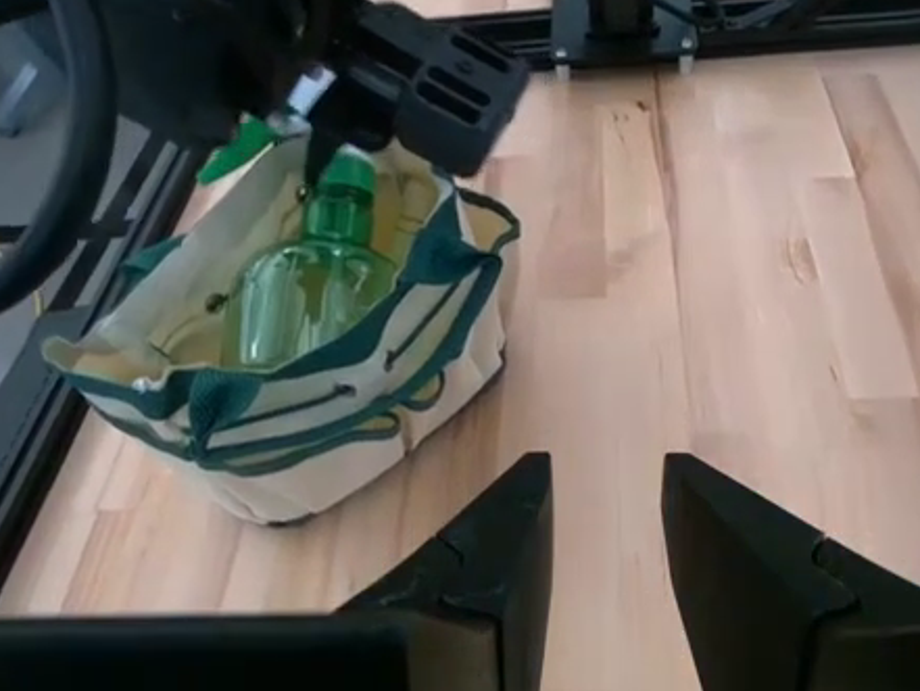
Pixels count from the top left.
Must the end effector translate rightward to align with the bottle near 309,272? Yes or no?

no

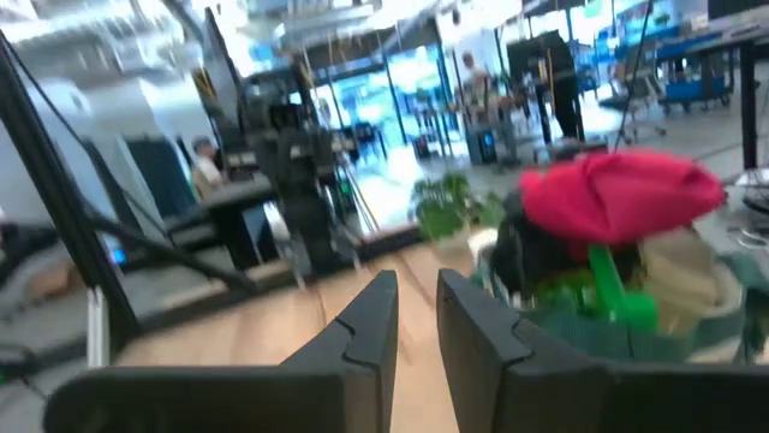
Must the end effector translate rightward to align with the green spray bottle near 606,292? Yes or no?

yes

